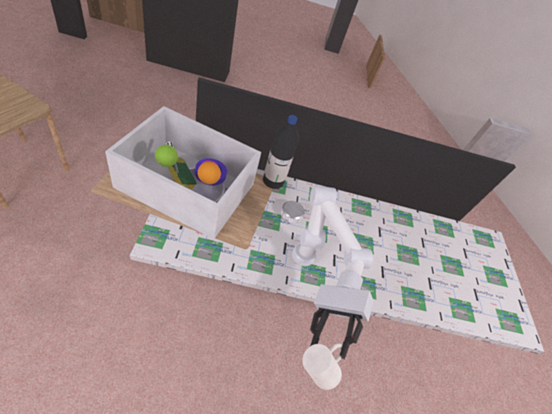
How far is the sponge at pixel (183, 175) away from the mug at pixel (323, 366)? A rough figure will do.
0.8 m.

In the actual world, the can at pixel (292, 212) is how far from the bottle at pixel (281, 154)? A rough figure will do.
0.2 m.

Range to the sponge at pixel (183, 175)? A rough figure will do.
1.2 m.

What distance separates the mug at pixel (323, 366) from the camera? A rough figure will do.
0.8 m.

what depth is the bottle at pixel (281, 154) at
A rough figure will do.
1.2 m.

How much further from the camera does the spot at pixel (215, 123) appear to be than the spot at pixel (179, 130)? A rough figure will do.
0.3 m.

